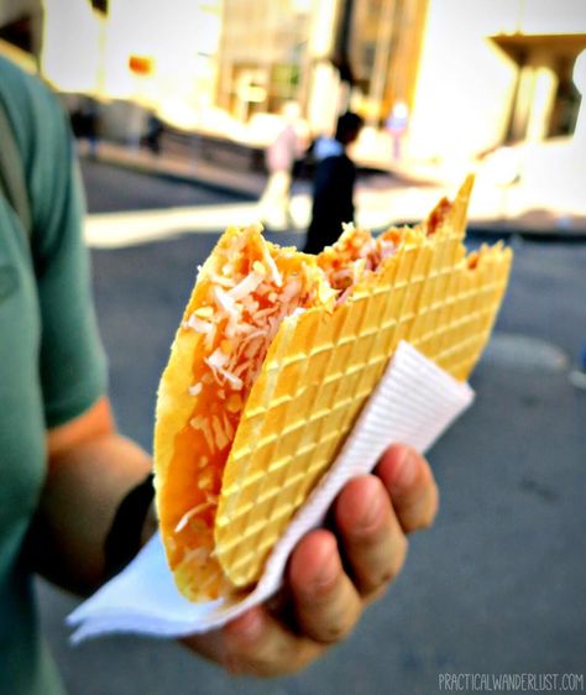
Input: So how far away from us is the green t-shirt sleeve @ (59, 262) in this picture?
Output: It's about 67.7 centimetres away.
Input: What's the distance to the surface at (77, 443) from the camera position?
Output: 72.9 centimetres or so.
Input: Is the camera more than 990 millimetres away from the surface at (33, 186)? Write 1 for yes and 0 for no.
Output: 0
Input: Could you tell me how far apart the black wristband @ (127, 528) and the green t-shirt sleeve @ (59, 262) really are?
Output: Around 17.6 centimetres, point to point.
